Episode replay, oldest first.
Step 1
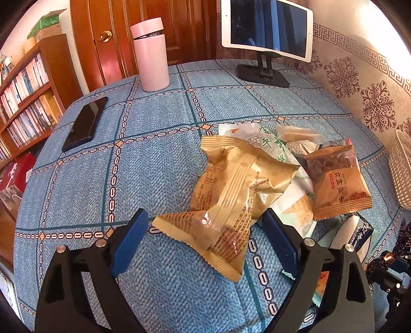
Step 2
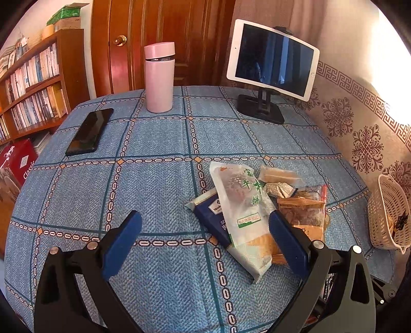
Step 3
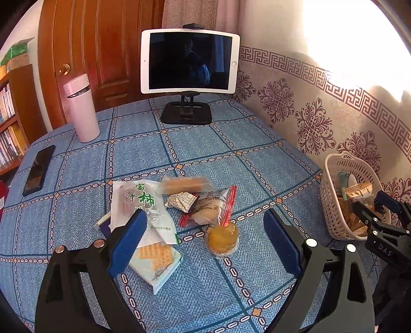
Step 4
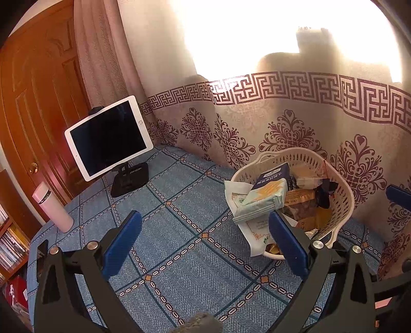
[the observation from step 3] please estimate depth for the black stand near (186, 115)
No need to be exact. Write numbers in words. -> Thirty-nine centimetres.
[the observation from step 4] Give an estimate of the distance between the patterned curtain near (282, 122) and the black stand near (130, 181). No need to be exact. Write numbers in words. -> Forty-two centimetres.
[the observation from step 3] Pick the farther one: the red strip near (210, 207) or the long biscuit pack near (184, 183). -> The long biscuit pack.
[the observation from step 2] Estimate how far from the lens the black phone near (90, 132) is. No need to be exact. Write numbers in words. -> Twenty-six centimetres.
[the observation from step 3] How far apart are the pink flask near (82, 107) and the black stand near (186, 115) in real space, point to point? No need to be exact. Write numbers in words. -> Twenty-seven centimetres.
